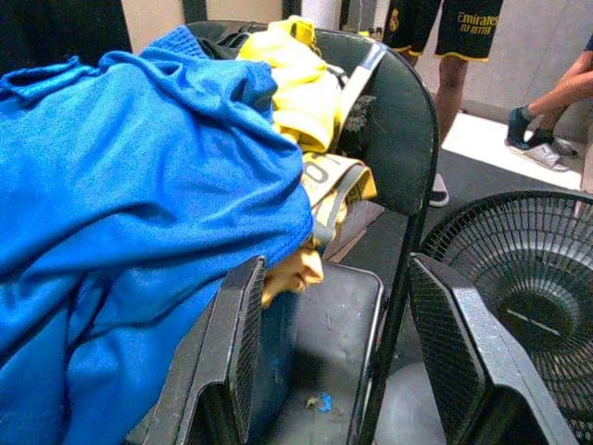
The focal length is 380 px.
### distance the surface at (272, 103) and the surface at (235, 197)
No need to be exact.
100 millimetres.

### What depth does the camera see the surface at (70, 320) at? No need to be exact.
175 millimetres.

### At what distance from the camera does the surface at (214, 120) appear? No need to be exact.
232 millimetres.

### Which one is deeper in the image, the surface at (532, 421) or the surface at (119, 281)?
The surface at (119, 281).

